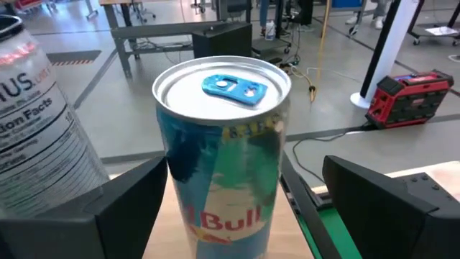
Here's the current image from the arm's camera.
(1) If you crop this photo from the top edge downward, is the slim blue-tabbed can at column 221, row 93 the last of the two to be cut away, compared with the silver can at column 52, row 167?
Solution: No.
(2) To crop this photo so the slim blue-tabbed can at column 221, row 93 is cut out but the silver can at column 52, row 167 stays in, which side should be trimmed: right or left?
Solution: Right.
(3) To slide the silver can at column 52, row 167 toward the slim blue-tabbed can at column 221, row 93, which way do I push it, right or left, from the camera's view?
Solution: Right.
